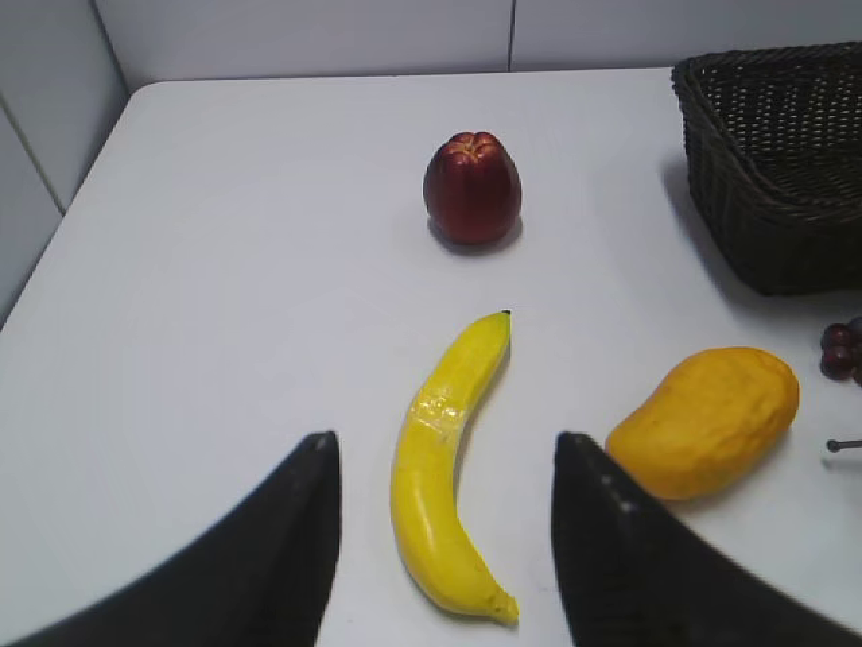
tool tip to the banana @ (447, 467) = 0.234 m
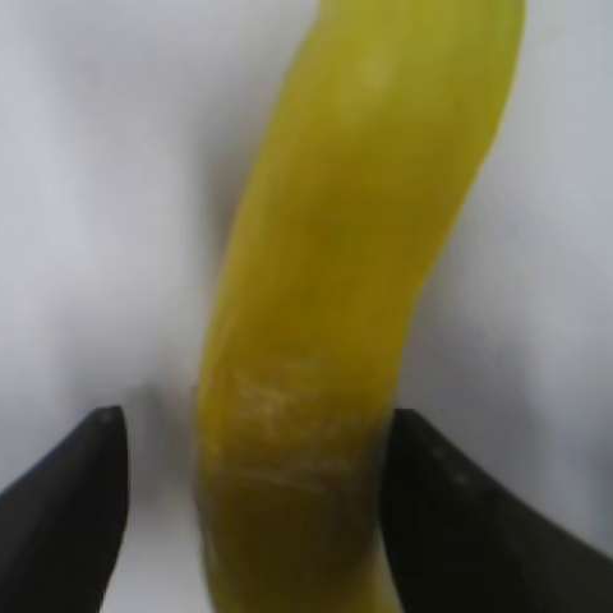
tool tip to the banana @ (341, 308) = 0.034 m
